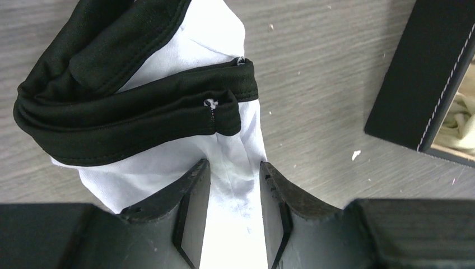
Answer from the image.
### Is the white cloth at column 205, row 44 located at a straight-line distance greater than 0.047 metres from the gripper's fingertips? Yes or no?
Yes.

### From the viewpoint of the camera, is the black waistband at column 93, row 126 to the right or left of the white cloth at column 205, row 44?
Left.

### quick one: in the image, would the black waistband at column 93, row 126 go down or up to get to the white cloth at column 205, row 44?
Up.

